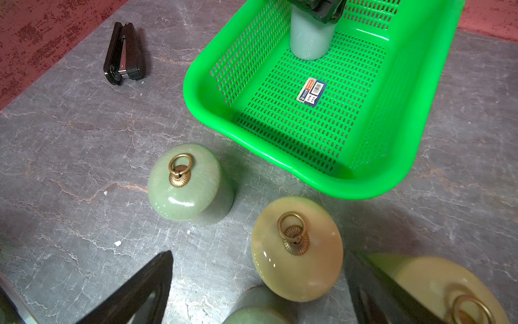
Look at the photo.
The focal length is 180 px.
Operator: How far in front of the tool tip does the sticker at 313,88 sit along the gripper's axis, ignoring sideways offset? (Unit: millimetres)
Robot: 277
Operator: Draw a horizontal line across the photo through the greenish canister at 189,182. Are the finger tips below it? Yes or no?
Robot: yes
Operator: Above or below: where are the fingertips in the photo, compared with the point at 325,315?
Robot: above
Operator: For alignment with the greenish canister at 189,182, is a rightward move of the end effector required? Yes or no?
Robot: no
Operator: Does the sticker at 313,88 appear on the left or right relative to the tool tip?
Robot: right
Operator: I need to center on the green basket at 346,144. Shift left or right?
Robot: right
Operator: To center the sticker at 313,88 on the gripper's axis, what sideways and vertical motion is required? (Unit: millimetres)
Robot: 100 right, then 49 up
